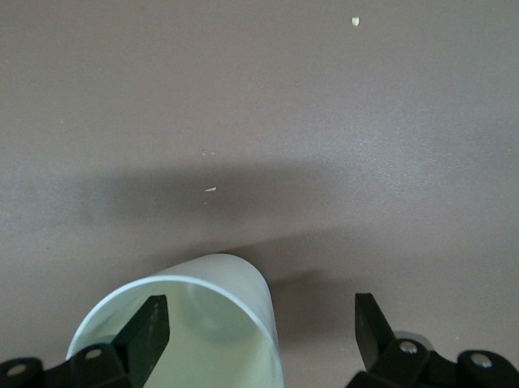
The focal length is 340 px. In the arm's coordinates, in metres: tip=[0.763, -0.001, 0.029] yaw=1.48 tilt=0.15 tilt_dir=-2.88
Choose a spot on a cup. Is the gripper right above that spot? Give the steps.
Cup: at (198, 318)
Where the gripper would land: (262, 298)
Gap right in the image ≈ -0.040 m
Gap up in the image ≈ -0.021 m
Image right, in the arm's axes = (cos(yaw), sin(yaw)) = (cos(1.48), sin(1.48)) = (0.091, 0.996)
Image up, in the arm's axes = (-sin(yaw), cos(yaw)) = (-0.996, 0.091)
Move = gap right × image right + gap up × image up = -0.040 × (0.091, 0.996) + (-0.021) × (-0.996, 0.091) = (0.017, -0.042) m
New position = tip + move = (0.763, -0.001) + (0.017, -0.042) = (0.780, -0.043) m
Length of the move = √(0.017² + (-0.042)²) = 0.045 m
Lined up (within 0.02 m)? 0.045 ≥ 0.02, so no
